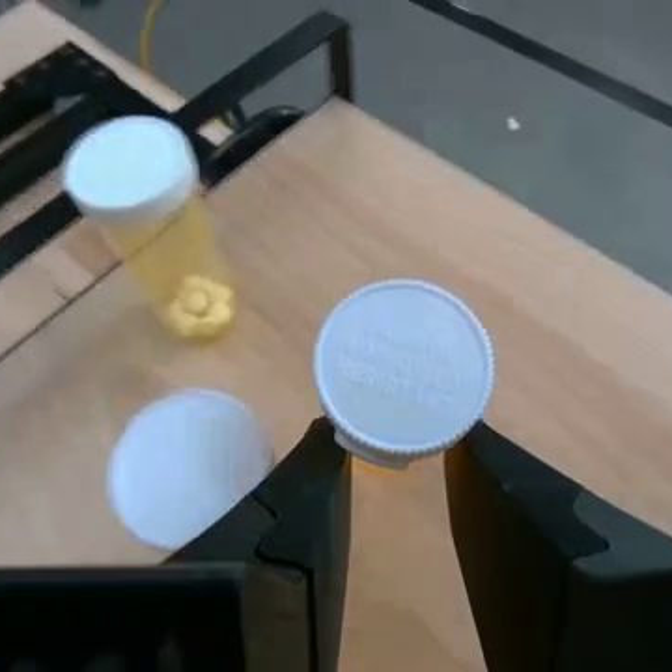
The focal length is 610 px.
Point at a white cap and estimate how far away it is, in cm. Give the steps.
Location: (402, 353)
Edge pixels: (321, 403), (486, 333)
Span in pixels = sqrt((486 - 321)^2 + (403 - 333)^2) = 179 px
True span ≈ 2.6 cm
Depth = focal length * true span / span in pixels = 610 * 2.6 / 179 = 8.9 cm
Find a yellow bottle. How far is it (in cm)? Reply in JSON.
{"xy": [133, 185], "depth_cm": 12.5}
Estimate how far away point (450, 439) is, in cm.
8.3
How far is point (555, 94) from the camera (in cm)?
163.1
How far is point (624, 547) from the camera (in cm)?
6.1
